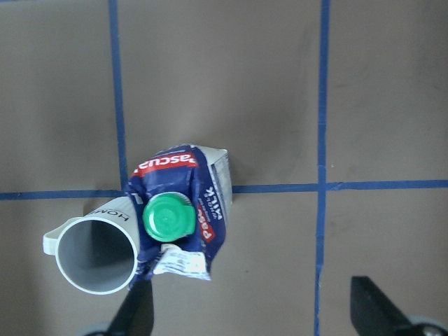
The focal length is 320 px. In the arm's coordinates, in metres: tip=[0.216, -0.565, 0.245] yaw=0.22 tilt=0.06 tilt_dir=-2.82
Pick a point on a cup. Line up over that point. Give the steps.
Cup: pixel (95, 246)
Going straight down, the gripper lands at: (247, 195)
Gap right in the picture ≈ -0.184 m
Gap up in the picture ≈ -0.058 m
Picture right, in the arm's axes = (cos(yaw), sin(yaw)) = (cos(0.22), sin(0.22)) = (0.976, 0.218)
Picture up, in the arm's axes = (-sin(yaw), cos(yaw)) = (-0.218, 0.976)
Move = gap right · picture right + gap up · picture up = -0.184 · (0.976, 0.218) + (-0.058) · (-0.218, 0.976) = (-0.167, -0.097) m
Goal = tip + move = (0.216, -0.565) + (-0.167, -0.097) = (0.049, -0.662) m
Distance to move = √((-0.167)² + (-0.097)²) = 0.193 m
Lined up to begin with (within 0.02 m)? 0.193 ≥ 0.02, so no
